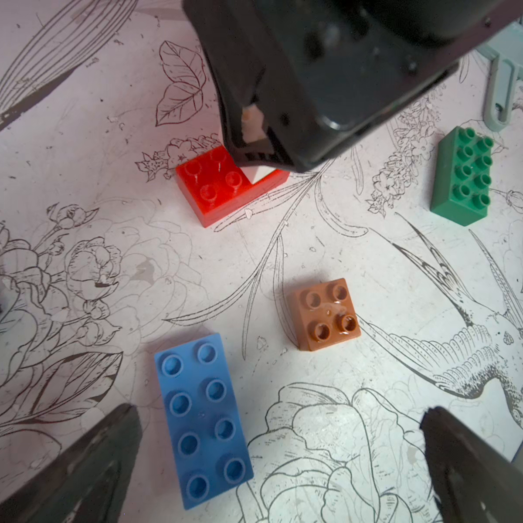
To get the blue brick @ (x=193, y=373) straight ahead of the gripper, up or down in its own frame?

down

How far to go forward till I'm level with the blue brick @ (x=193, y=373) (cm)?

4.1

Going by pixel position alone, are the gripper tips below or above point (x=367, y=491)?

Above

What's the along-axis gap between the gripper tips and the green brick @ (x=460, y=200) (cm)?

14.2

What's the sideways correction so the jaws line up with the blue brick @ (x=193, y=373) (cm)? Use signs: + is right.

-4.4

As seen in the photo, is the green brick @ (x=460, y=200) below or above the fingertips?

Above

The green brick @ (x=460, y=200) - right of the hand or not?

Yes

